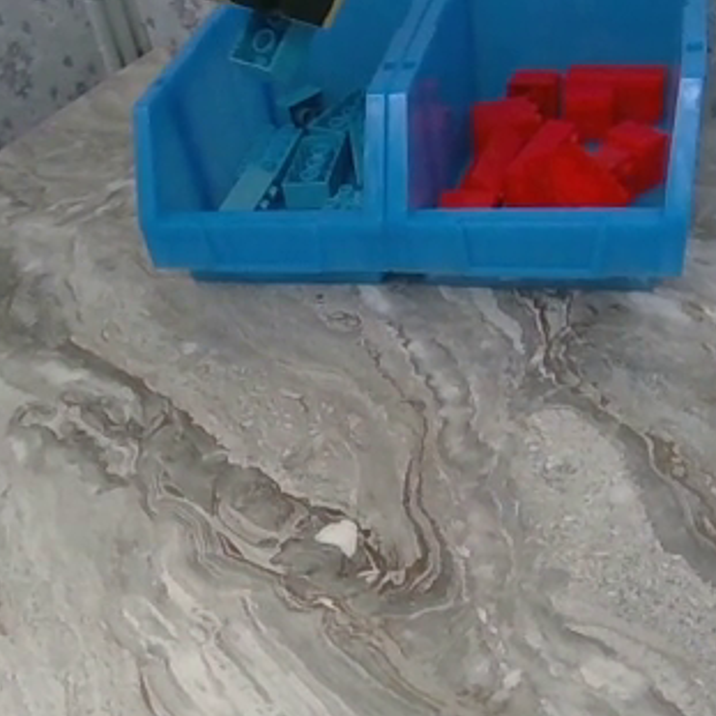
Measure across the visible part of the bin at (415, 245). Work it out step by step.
Physical size ≈ 30.3 cm
Edges: (136, 102), (703, 102)
Apparent size = 703 - 136 = 567 px
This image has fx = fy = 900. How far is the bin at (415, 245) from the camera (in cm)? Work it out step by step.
Depth = focal length * physical size / apparent size = 900 * 30.3 / 567 = 48.1 cm
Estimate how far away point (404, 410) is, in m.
0.465
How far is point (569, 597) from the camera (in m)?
0.371
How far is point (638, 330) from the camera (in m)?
0.469
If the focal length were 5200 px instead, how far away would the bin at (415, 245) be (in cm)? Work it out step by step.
Depth = focal length * physical size / apparent size = 5200 * 30.3 / 567 = 277.9 cm
